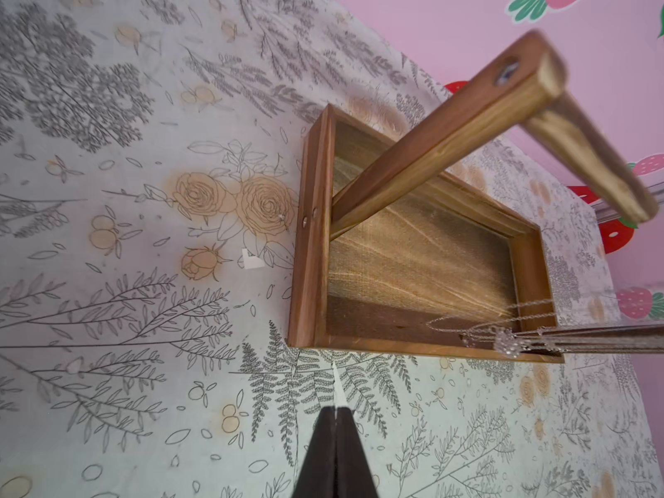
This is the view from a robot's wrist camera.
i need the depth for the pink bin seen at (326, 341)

Not in view.

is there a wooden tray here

Yep.

